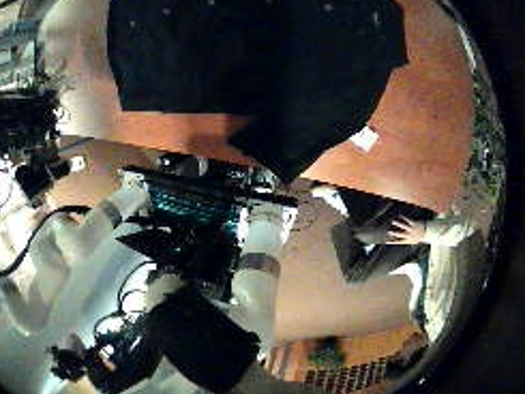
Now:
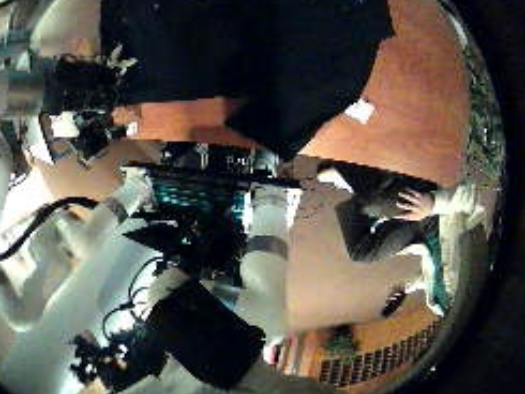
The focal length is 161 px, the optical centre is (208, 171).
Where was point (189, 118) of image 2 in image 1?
[191, 131]
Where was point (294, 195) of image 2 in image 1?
[290, 215]
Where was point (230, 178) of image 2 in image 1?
[228, 192]
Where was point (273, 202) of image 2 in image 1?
[269, 219]
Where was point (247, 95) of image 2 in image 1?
[252, 113]
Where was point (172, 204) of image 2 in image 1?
[168, 211]
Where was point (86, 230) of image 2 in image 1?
[80, 232]
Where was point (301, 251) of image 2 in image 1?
[292, 267]
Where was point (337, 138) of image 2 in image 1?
[338, 163]
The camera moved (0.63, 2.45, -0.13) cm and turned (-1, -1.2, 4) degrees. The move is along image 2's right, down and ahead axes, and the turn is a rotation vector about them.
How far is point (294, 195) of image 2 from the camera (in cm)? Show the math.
Match in image 1: (290, 215)
Lens distortion: too large to triangulate
Depth ~ 36.9 cm
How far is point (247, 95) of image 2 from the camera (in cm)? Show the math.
Match in image 1: (252, 113)
Lens distortion: too large to triangulate
Depth ~ 26.1 cm
